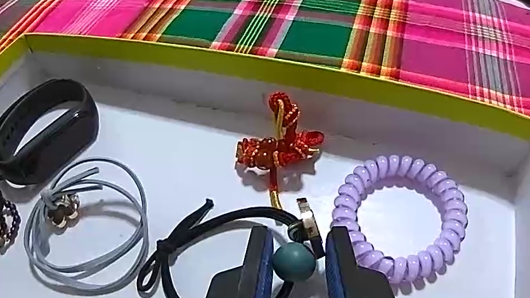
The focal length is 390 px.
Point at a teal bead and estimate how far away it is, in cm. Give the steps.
Location: (293, 260)
Edges: (279, 277), (307, 248)
Apparent size = √((307 - 279)² + (277 - 248)²) = 40 px
True size ≈ 1.3 cm
Distance = focal length × true size / apparent size = 390 × 1.3 / 40 = 12.7 cm
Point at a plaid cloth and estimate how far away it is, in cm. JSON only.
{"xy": [279, 0], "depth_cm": 24.5}
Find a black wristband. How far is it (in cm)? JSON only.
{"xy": [46, 152], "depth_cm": 15.1}
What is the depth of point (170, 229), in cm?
14.3
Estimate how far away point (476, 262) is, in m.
0.132
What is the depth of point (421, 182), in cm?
15.0
